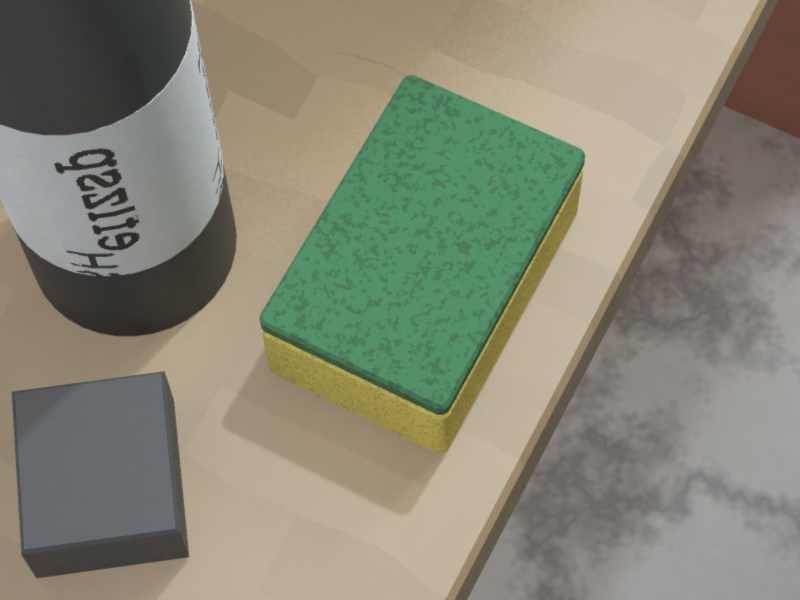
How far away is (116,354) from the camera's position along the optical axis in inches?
21.71

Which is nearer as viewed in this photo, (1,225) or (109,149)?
(109,149)

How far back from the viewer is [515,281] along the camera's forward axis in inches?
20.49

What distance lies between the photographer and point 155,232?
0.503m

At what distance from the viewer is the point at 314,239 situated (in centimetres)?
52.6

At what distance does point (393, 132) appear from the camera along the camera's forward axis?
540 mm

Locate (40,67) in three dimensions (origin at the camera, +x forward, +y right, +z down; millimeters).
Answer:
(425, -78, -51)

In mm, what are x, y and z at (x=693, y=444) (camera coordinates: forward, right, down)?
(1462, 220, 108)

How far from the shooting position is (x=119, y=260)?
510 mm

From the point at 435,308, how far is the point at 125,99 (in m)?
0.113

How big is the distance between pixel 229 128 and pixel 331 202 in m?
0.065

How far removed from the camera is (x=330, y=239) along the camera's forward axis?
0.526 metres

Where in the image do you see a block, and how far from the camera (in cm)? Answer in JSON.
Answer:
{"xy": [98, 475], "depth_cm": 51.2}

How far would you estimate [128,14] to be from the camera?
42.6 cm

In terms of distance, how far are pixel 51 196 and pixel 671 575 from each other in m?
1.009

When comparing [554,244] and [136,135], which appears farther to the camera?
[554,244]

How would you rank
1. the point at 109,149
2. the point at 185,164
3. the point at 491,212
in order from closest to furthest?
the point at 109,149 → the point at 185,164 → the point at 491,212

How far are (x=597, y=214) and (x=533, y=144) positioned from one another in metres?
0.041
